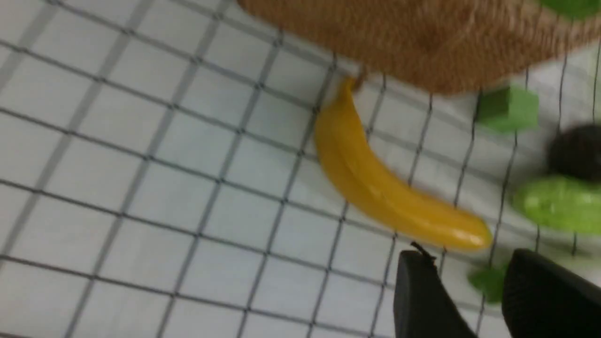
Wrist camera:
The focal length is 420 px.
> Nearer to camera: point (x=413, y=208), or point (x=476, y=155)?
point (x=413, y=208)
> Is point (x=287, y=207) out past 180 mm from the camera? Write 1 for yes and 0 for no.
1
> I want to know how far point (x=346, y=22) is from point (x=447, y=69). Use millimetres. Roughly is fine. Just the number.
85
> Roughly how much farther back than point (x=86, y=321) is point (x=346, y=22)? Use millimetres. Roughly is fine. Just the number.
46
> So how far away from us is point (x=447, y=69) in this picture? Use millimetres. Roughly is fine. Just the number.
313
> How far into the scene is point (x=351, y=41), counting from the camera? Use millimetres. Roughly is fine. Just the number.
308
